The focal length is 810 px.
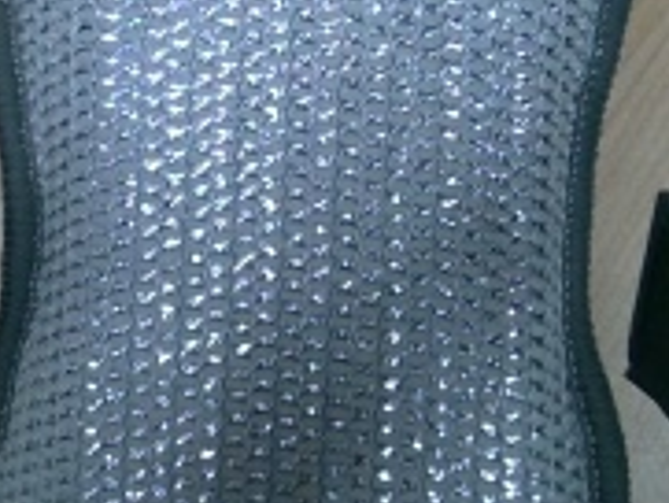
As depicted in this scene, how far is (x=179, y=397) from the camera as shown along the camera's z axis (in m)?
0.117

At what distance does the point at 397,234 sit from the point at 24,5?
65 millimetres

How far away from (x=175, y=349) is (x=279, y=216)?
24 millimetres

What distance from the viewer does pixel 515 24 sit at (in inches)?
4.66

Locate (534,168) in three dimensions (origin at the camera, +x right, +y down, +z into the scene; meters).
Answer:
(0.027, -0.012, 0.121)

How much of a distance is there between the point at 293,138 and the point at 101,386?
0.046 metres

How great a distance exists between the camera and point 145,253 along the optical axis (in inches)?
4.52

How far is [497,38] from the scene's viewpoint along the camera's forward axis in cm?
11.8

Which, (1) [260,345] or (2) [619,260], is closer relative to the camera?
(1) [260,345]

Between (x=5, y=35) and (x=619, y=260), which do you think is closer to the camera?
(x=5, y=35)

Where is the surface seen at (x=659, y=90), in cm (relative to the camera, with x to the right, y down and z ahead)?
(5.1, -2.6, 13.8)

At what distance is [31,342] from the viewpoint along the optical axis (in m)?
0.117

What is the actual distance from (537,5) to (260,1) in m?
0.039

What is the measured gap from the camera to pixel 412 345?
0.394 ft

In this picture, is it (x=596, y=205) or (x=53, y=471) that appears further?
(x=596, y=205)

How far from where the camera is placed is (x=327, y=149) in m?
0.116

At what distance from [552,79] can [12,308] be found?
0.284 feet

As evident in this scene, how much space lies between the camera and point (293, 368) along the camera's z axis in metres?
0.118

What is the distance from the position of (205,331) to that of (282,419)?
0.017 metres

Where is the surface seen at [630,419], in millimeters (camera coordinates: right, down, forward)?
(46, 26, 141)

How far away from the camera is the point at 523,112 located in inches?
4.71
